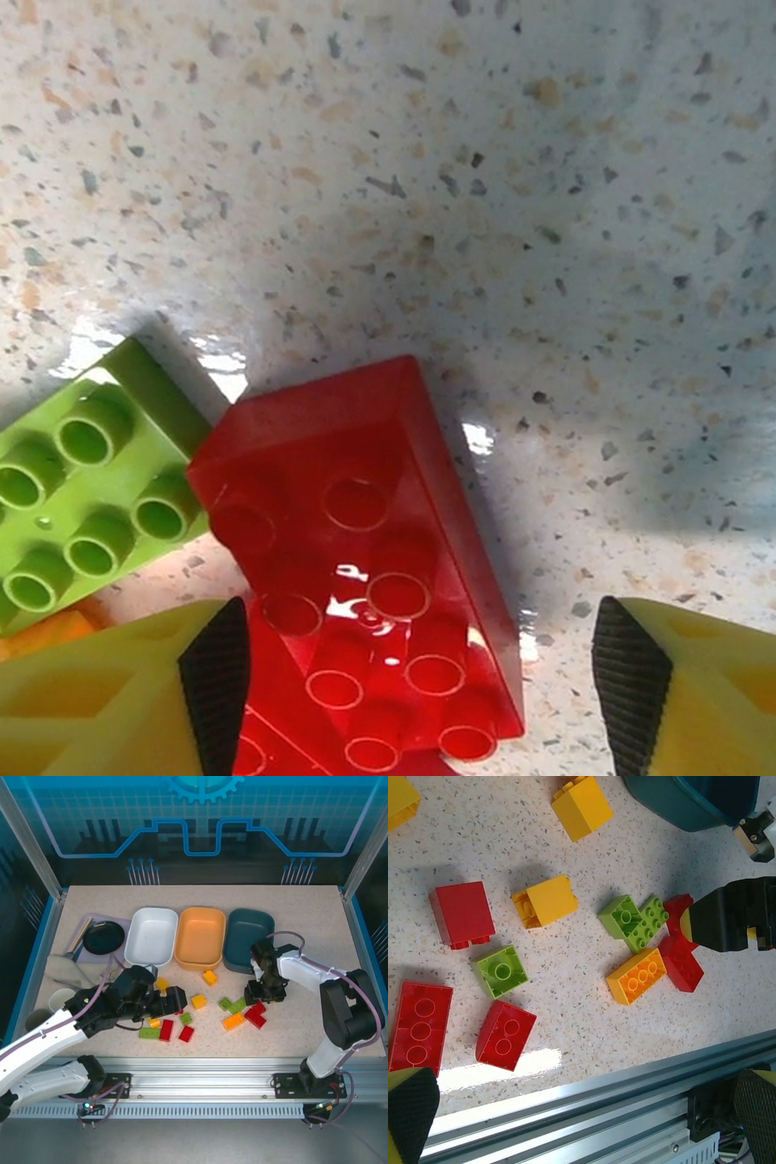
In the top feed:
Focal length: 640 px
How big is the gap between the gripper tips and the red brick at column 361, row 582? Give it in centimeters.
1.2 centimeters
